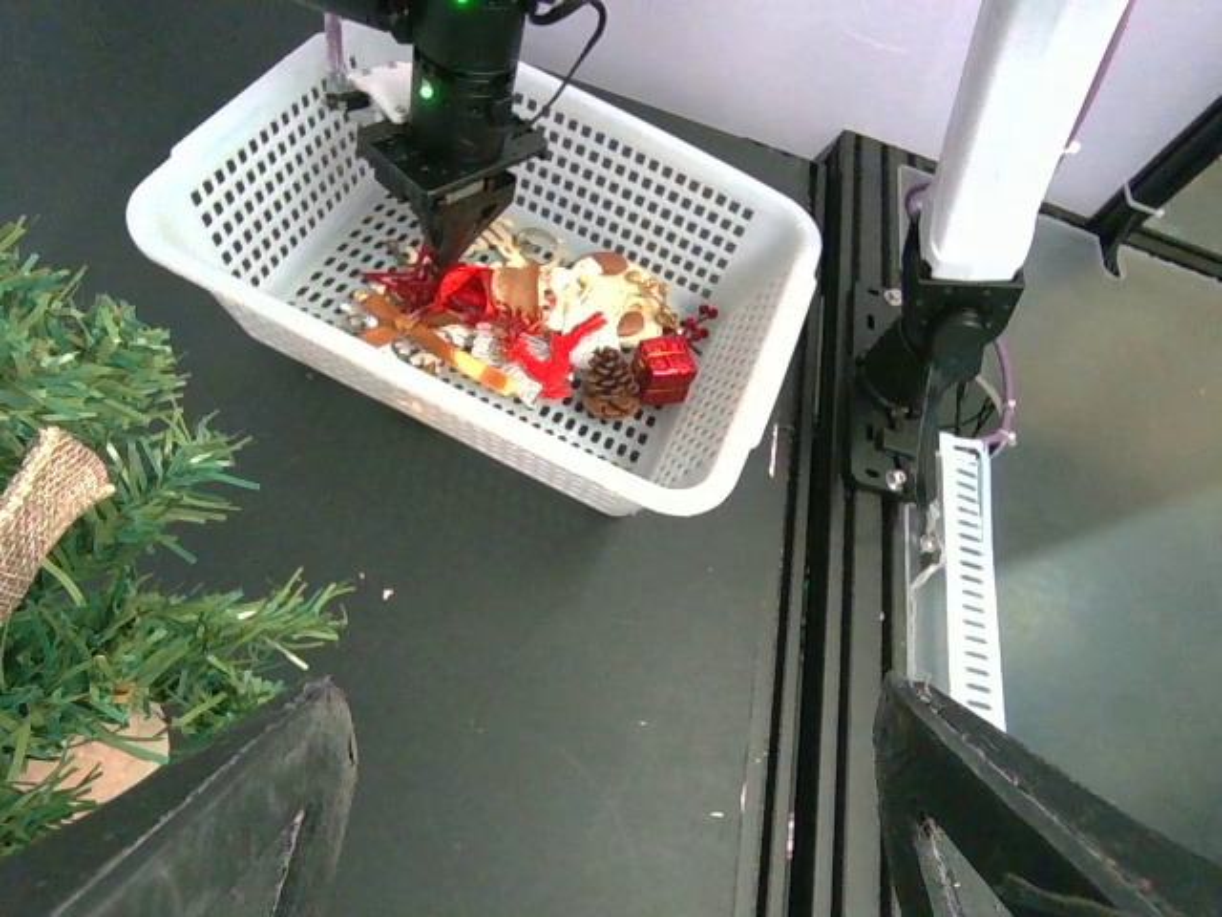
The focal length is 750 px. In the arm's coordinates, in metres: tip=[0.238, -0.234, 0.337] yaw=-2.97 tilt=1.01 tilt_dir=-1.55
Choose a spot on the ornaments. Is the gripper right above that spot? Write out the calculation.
Ornaments: pixel (516, 325)
Going straight down, the gripper lands at: (471, 860)
Offset right in the picture ≈ -0.007 m, ignoring height (the point only appears right of the landing spot because of the viewpoint)
Offset up in the picture ≈ 0.316 m
Picture right, in the arm's axes = (cos(yaw), sin(yaw)) = (cos(-2.97), sin(-2.97)) = (-0.985, -0.171)
Picture up, in the arm's axes = (-sin(yaw), cos(yaw)) = (0.171, -0.985)
Move = offset right × picture right + offset up × picture up = -0.007 × (-0.985, -0.171) + 0.316 × (0.171, -0.985) = (0.061, -0.310) m
New position = tip + move = (0.238, -0.234) + (0.061, -0.310) = (0.299, -0.544) m
Distance to move = √(0.061² + (-0.310)²) = 0.316 m
Lined up (within 0.02 m)? 0.316 ≥ 0.02, so no
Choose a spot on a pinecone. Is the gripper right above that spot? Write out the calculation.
Pinecone: pixel (610, 379)
Going straight down, the gripper lands at: (471, 860)
Offset right in the picture ≈ 0.055 m
Offset up in the picture ≈ 0.275 m
Picture right, in the arm's axes = (cos(yaw), sin(yaw)) = (cos(-2.97), sin(-2.97)) = (-0.985, -0.171)
Picture up, in the arm's axes = (-sin(yaw), cos(yaw)) = (0.171, -0.985)
Move = offset right × picture right + offset up × picture up = 0.055 × (-0.985, -0.171) + 0.275 × (0.171, -0.985) = (-0.007, -0.280) m
New position = tip + move = (0.238, -0.234) + (-0.007, -0.280) = (0.231, -0.514) m
Distance to move = √((-0.007)² + (-0.280)²) = 0.280 m
Lined up (within 0.02 m)? 0.280 ≥ 0.02, so no
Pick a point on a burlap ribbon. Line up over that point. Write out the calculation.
Burlap ribbon: pixel (48, 507)
Going straight down, the gripper lands at: (471, 860)
Offset right in the picture ≈ -0.107 m
Offset up in the picture ≈ 0.048 m
Picture right, in the arm's axes = (cos(yaw), sin(yaw)) = (cos(-2.97), sin(-2.97)) = (-0.985, -0.171)
Picture up, in the arm's axes = (-sin(yaw), cos(yaw)) = (0.171, -0.985)
Move = offset right × picture right + offset up × picture up = -0.107 × (-0.985, -0.171) + 0.048 × (0.171, -0.985) = (0.114, -0.029) m
New position = tip + move = (0.238, -0.234) + (0.114, -0.029) = (0.352, -0.263) m
Distance to move = √(0.114² + (-0.029)²) = 0.118 m
Lined up before the move (within 0.02 m)? 0.118 ≥ 0.02, so no
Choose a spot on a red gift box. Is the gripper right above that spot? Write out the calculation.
Red gift box: pixel (665, 367)
Going straight down, the gripper lands at: (471, 860)
Offset right in the picture ≈ 0.091 m
Offset up in the picture ≈ 0.288 m
Picture right, in the arm's axes = (cos(yaw), sin(yaw)) = (cos(-2.97), sin(-2.97)) = (-0.985, -0.171)
Picture up, in the arm's axes = (-sin(yaw), cos(yaw)) = (0.171, -0.985)
Move = offset right × picture right + offset up × picture up = 0.091 × (-0.985, -0.171) + 0.288 × (0.171, -0.985) = (-0.040, -0.299) m
New position = tip + move = (0.238, -0.234) + (-0.040, -0.299) = (0.198, -0.533) m
Distance to move = √((-0.040)² + (-0.299)²) = 0.302 m
Lined up (within 0.02 m)? 0.302 ≥ 0.02, so no
